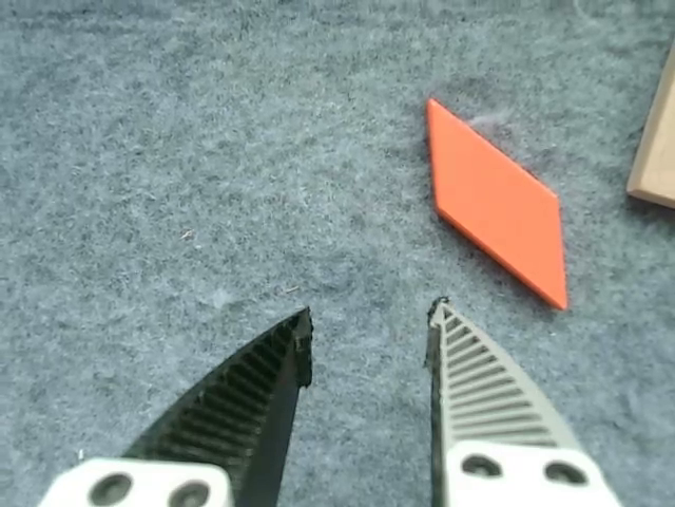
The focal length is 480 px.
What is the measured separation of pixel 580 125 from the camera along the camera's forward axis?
0.150 metres

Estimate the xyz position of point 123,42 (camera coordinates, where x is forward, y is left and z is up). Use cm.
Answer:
(16.9, 7.5, 7.5)

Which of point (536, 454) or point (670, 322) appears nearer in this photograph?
point (536, 454)

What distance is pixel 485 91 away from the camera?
0.153 m

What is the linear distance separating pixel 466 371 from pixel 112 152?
139mm

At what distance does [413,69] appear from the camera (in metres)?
0.157

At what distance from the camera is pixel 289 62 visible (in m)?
0.161

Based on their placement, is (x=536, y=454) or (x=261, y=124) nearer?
(x=536, y=454)

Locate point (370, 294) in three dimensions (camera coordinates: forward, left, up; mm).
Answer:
(153, -11, -13)

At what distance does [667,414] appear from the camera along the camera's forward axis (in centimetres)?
14.2

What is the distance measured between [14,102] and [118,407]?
0.116 metres

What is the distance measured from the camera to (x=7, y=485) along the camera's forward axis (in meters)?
0.167

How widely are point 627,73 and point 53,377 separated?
21.5 cm

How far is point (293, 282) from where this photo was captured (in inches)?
6.14

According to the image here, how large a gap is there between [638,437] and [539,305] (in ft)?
0.157

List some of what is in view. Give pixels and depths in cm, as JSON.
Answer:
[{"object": "orange parallelogram", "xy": [497, 200], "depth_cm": 14.3}]

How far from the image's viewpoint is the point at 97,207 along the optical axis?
0.167m

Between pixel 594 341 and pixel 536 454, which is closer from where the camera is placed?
pixel 536 454
